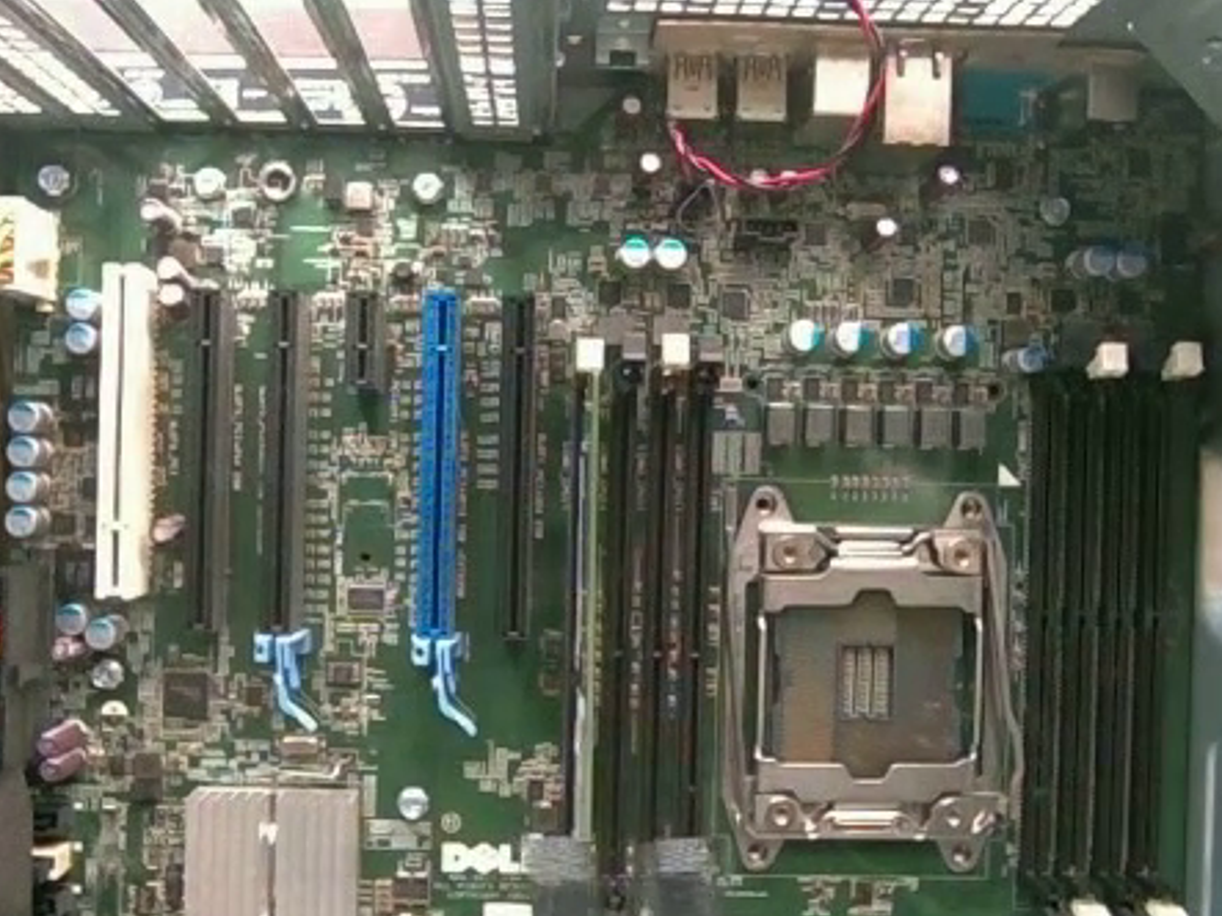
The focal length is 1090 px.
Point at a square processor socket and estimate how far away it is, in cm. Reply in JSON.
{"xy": [862, 663], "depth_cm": 29.4}
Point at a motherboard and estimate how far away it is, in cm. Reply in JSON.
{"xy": [506, 509], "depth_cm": 29.0}
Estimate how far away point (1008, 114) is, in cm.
29.3
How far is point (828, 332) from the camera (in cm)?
29.6
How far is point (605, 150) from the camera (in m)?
0.295
